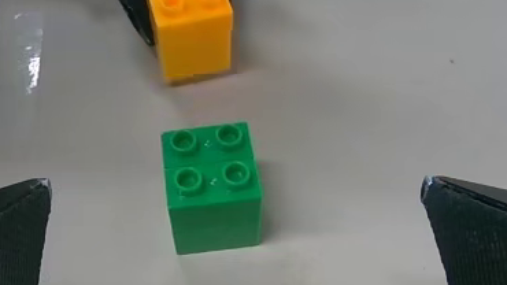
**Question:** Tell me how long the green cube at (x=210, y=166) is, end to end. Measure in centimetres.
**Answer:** Estimated 4.4 cm.

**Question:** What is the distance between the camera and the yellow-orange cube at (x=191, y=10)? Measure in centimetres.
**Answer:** The yellow-orange cube at (x=191, y=10) sits about 21.0 cm away.

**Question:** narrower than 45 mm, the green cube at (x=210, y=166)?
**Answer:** Yes.

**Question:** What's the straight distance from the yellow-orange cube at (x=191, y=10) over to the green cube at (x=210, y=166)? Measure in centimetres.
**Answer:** Straight line: 6.9 cm.

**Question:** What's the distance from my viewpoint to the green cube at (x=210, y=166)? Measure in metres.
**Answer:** 0.175 m from the camera.

